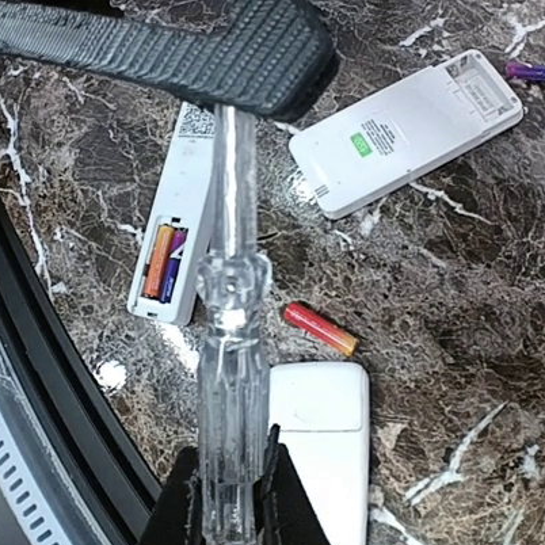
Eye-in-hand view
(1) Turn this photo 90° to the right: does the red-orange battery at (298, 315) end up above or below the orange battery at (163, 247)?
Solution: below
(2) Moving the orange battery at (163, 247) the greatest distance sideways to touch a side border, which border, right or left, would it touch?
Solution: right
